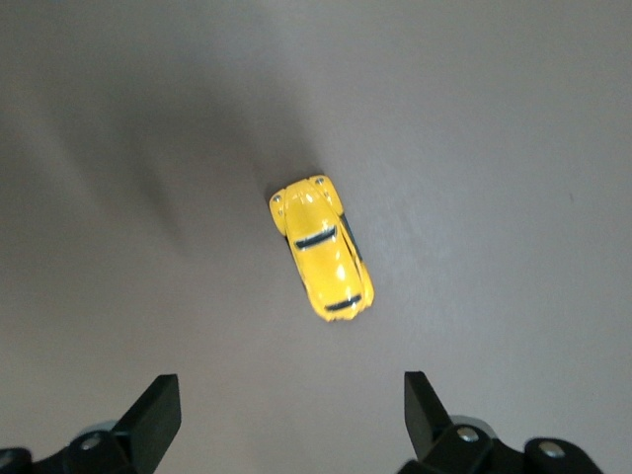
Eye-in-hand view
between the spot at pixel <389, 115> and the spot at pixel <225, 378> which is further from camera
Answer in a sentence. My answer is the spot at pixel <225, 378>.
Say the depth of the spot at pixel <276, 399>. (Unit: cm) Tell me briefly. 30.7 cm or so.
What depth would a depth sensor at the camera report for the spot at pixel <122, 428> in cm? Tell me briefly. Roughly 11.3 cm from the viewpoint.
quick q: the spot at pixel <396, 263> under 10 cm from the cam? no
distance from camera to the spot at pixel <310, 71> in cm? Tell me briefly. Roughly 25.5 cm.
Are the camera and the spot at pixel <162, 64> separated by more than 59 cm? no
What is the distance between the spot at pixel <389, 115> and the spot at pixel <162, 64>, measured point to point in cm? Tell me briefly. About 15.6 cm.
